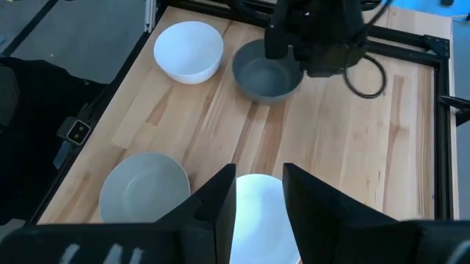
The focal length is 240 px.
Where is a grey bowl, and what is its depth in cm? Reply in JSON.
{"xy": [268, 78], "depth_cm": 54.5}
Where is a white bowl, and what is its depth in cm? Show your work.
Pixel: (188, 48)
Opposite edges: (167, 27), (213, 74)
Size in the image = √((213 − 167)² + (74 − 27)²) = 66 px
Physical size ≈ 15.7 cm
Depth = focal length × physical size / size in the image = 240 × 15.7 / 66 = 57.1 cm
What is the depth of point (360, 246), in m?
0.050
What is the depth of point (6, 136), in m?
0.670
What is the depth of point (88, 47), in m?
1.553
